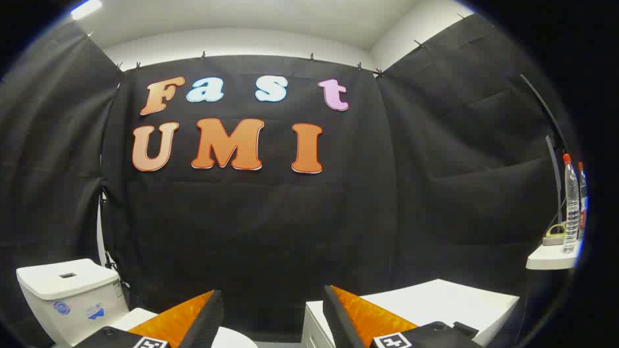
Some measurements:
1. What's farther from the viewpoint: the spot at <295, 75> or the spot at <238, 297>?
spot at <295, 75>
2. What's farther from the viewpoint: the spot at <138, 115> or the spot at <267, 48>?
spot at <267, 48>
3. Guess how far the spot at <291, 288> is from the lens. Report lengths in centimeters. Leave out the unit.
101
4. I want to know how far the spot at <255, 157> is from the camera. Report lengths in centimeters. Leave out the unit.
111
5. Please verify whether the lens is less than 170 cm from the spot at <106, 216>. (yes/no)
Yes
